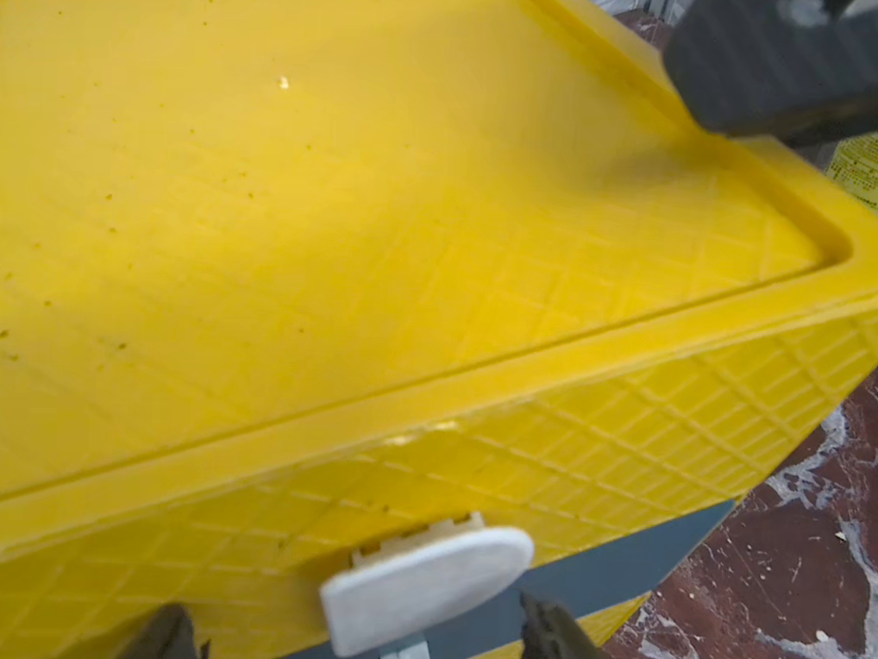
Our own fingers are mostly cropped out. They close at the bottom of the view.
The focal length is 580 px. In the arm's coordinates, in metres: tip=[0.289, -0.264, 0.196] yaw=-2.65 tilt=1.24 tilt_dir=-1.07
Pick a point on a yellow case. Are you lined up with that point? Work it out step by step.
Yellow case: at (311, 258)
Spot straight below the gripper: (357, 632)
Offset right in the picture: about -0.008 m
Offset up in the picture: about 0.052 m
Picture right, in the arm's axes = (cos(yaw), sin(yaw)) = (cos(-2.65), sin(-2.65)) = (-0.882, -0.472)
Picture up, in the arm's axes = (-sin(yaw), cos(yaw)) = (0.472, -0.882)
Move = offset right * picture right + offset up * picture up = -0.008 * (-0.882, -0.472) + 0.052 * (0.472, -0.882) = (0.032, -0.042) m
Goal = tip + move = (0.289, -0.264) + (0.032, -0.042) = (0.321, -0.306) m
Distance to move = sqrt(0.032^2 + (-0.042)^2) = 0.053 m
Lined up (within 0.02 m)? 0.053 >= 0.02, so no
